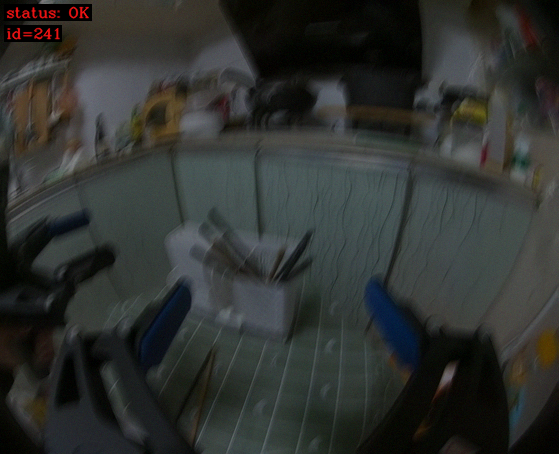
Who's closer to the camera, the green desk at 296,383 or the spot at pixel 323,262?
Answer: green desk at 296,383
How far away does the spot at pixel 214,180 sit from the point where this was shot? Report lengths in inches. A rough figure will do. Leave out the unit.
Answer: 30
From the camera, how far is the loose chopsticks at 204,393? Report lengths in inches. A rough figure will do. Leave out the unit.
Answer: 10
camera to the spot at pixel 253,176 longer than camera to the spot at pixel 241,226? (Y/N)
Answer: N.
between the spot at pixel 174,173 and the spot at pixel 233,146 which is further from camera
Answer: spot at pixel 174,173
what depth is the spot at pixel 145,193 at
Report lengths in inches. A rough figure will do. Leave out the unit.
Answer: 30
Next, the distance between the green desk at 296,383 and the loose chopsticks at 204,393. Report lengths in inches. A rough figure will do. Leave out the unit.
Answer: 6
